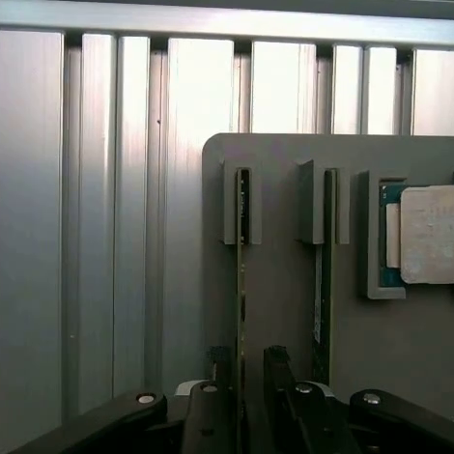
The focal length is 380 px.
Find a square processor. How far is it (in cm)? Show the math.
Pixel: (443, 234)
Opposite edges: (445, 185), (445, 283)
Size in the image = 283 − 185 = 98 px
True size ≈ 4.3 cm
Depth = focal length × true size ÷ size in the image = 380 × 4.3 ÷ 98 = 16.7 cm
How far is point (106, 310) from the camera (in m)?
0.18
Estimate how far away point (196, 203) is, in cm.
18.1
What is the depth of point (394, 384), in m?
0.18
